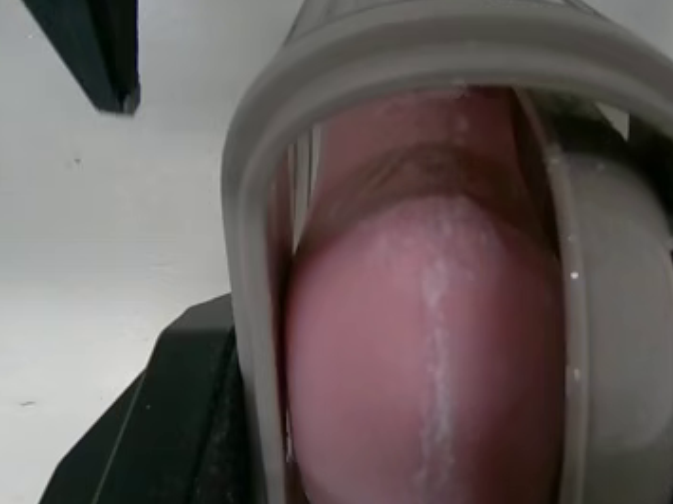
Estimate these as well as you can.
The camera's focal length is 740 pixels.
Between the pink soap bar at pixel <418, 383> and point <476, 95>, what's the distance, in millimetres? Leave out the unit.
28
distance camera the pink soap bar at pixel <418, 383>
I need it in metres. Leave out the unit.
0.057
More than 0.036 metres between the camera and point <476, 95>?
yes
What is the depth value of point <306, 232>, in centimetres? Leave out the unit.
6.7
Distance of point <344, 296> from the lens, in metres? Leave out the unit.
0.060
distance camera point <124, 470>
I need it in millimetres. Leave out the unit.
60
